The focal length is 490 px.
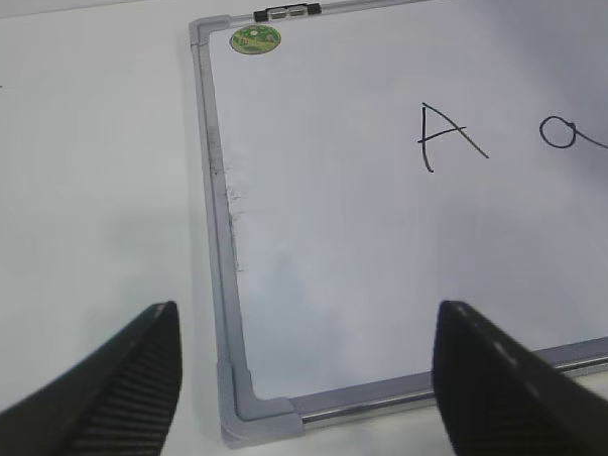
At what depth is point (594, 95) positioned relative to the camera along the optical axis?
453 mm

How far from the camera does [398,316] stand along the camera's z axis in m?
0.331

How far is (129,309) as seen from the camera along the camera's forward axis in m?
0.344

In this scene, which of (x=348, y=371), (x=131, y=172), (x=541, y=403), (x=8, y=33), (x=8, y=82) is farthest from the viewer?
(x=8, y=33)

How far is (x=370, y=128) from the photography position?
1.430ft

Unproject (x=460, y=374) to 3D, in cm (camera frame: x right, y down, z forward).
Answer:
(3.2, 3.0, 10.4)

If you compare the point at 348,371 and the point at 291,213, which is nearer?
the point at 348,371

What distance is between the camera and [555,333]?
12.64 inches

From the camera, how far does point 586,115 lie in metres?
0.438

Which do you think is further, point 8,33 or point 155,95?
point 8,33

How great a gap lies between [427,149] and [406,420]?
220mm

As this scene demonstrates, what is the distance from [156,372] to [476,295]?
27.7 centimetres

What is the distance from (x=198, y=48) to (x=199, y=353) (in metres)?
0.332

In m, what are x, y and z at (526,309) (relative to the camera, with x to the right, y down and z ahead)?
(0.146, 0.053, 0.331)

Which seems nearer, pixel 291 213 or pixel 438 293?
pixel 438 293

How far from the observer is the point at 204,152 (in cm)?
42.5

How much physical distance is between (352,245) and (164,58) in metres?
0.304

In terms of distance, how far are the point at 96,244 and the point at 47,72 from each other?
0.242 m

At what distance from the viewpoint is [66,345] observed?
0.331 m

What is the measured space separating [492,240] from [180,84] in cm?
32.5

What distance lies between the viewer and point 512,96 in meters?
0.456

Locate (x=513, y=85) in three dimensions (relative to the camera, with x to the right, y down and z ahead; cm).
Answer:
(19.6, -13.4, 46.4)

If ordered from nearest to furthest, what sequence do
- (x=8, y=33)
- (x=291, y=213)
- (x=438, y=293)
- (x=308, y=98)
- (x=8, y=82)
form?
1. (x=438, y=293)
2. (x=291, y=213)
3. (x=308, y=98)
4. (x=8, y=82)
5. (x=8, y=33)
